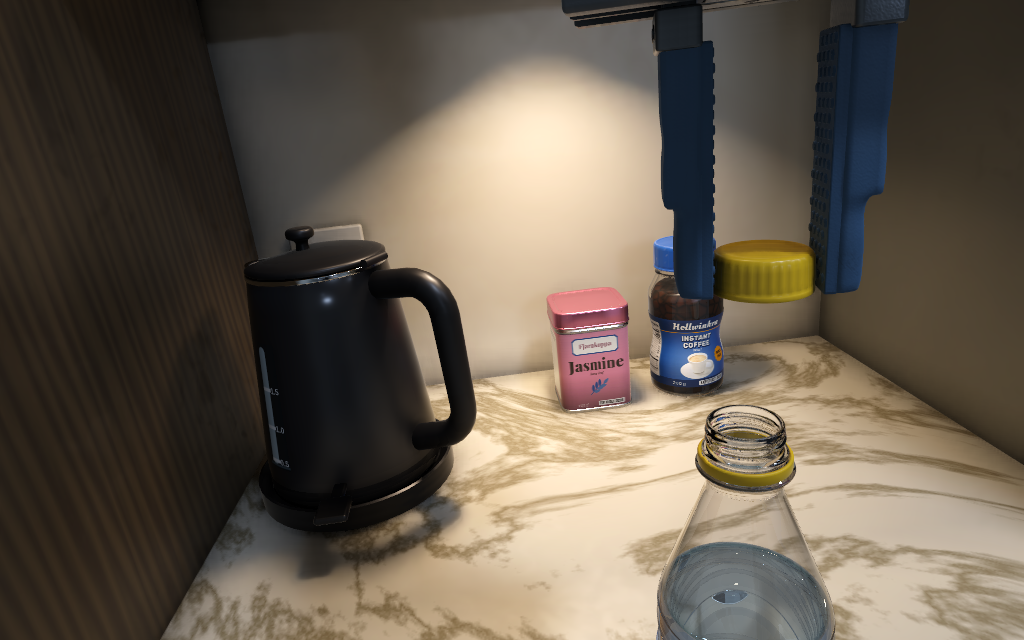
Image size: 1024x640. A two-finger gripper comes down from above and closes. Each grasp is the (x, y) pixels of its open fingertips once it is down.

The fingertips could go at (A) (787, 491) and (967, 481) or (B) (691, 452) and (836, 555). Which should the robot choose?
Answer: B

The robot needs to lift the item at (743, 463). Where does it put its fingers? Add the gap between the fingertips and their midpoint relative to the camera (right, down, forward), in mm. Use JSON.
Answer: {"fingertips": [[664, 491], [830, 508]], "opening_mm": 55, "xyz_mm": [82, 63, 222]}

